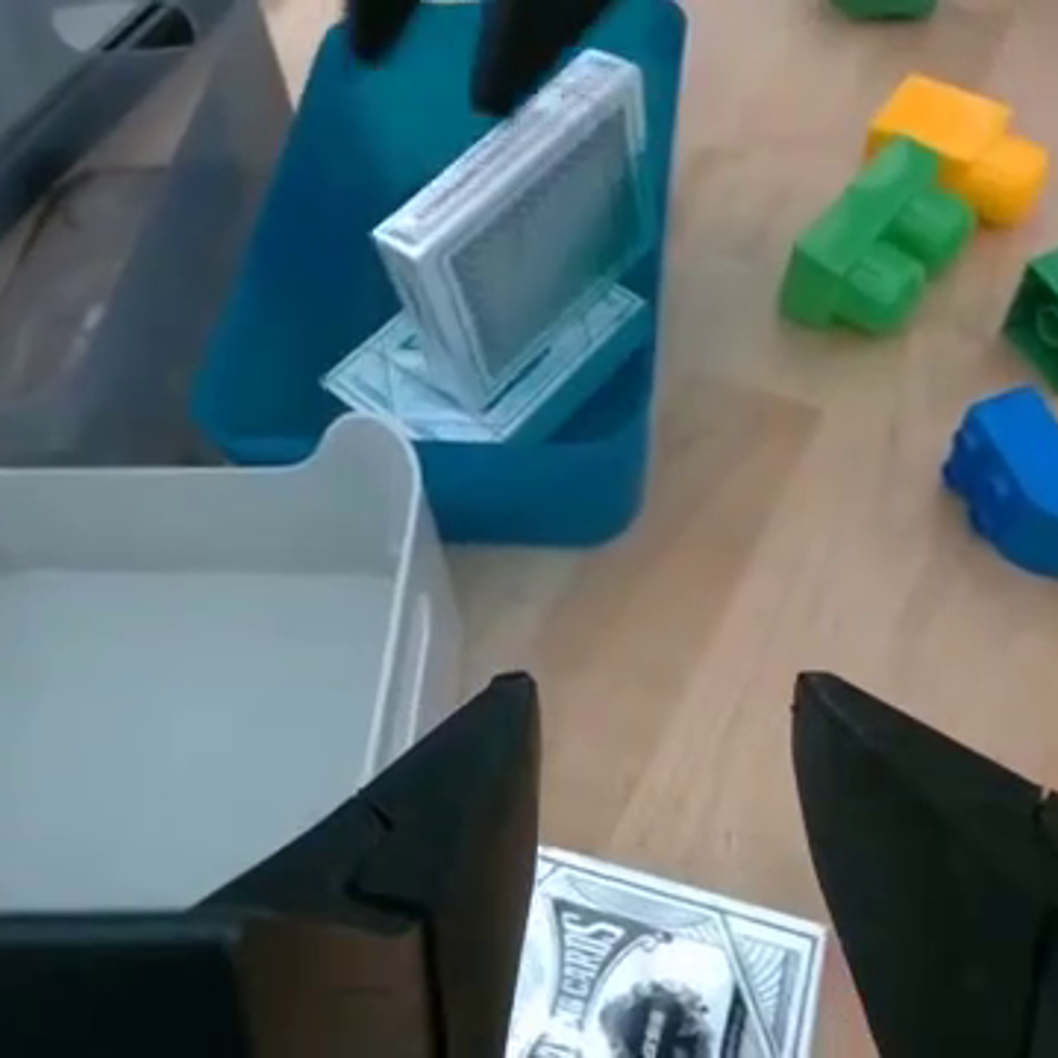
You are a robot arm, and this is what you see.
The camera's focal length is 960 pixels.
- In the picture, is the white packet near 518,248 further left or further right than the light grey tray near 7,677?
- right
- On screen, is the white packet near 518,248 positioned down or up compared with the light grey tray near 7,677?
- up
